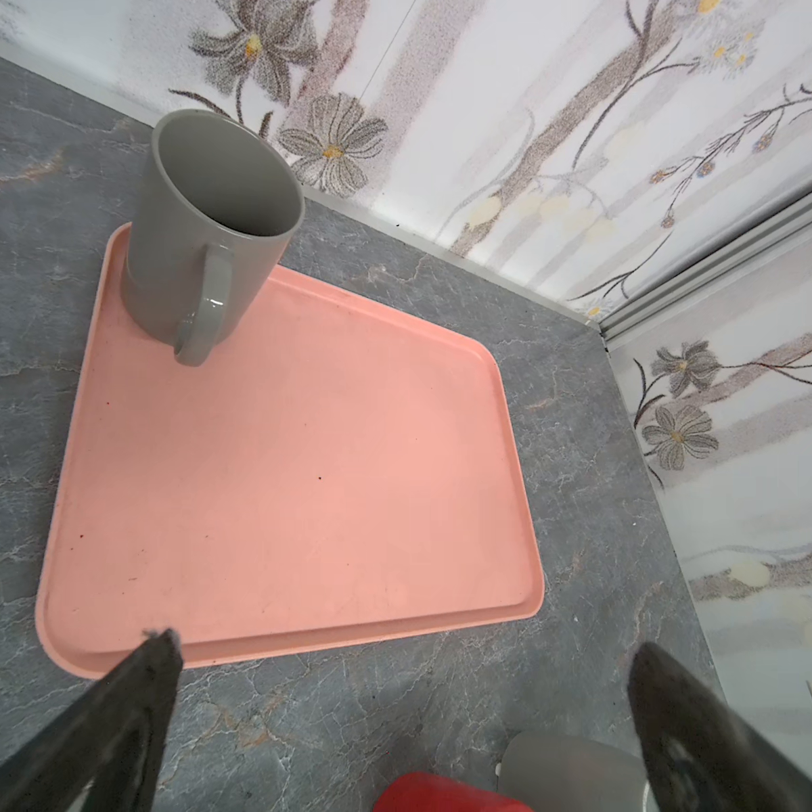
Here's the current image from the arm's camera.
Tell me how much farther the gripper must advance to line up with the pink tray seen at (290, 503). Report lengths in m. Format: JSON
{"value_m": 0.189}

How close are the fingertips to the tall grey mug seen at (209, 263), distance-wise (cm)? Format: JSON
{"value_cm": 20.1}

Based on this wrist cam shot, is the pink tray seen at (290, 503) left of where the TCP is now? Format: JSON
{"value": true}

